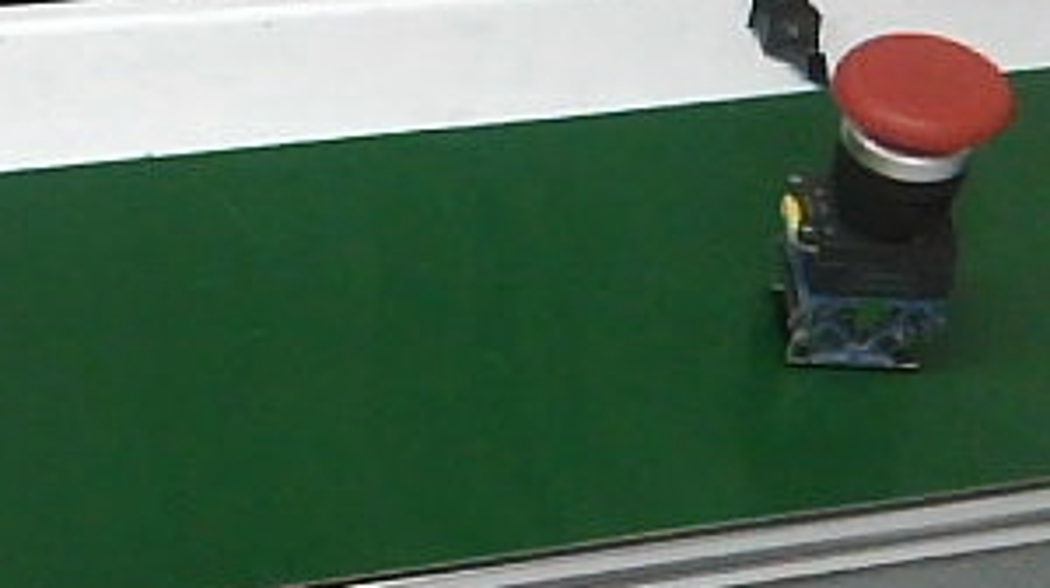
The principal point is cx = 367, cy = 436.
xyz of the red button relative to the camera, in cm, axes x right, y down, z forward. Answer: (11.9, -7.4, 37.3)
